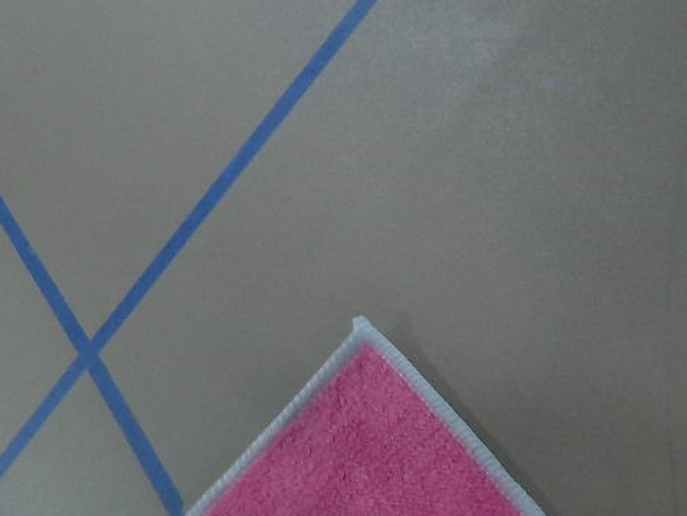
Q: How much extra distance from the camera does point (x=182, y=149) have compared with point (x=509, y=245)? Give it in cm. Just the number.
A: 10.3
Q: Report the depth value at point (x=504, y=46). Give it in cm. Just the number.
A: 27.7
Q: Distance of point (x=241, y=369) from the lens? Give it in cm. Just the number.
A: 30.1
